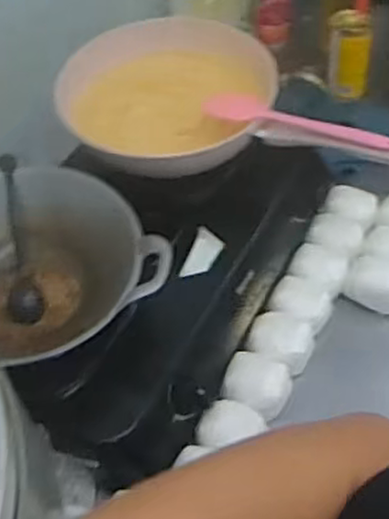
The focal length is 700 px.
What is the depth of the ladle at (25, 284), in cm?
87.0
